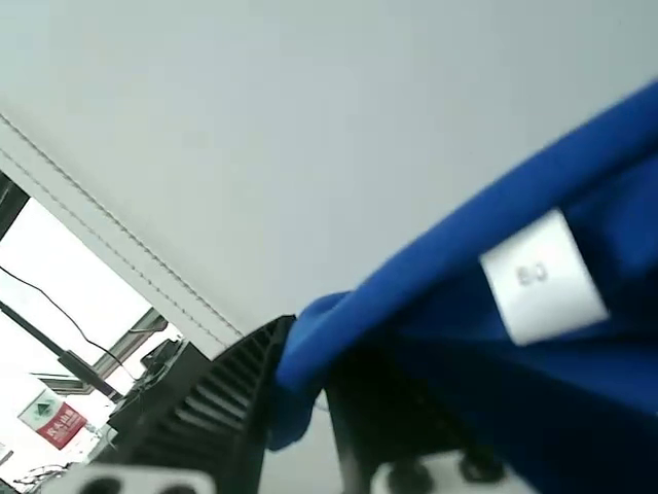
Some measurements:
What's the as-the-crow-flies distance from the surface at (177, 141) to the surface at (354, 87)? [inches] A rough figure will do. 11 inches.
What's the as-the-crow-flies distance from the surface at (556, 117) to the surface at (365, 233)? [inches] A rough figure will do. 11 inches.
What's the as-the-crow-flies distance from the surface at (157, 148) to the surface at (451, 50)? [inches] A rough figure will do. 18 inches.
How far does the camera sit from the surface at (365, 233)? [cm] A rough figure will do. 66 centimetres.
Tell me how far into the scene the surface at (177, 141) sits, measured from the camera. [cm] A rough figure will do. 71 centimetres.
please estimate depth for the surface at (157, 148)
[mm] 722 millimetres.
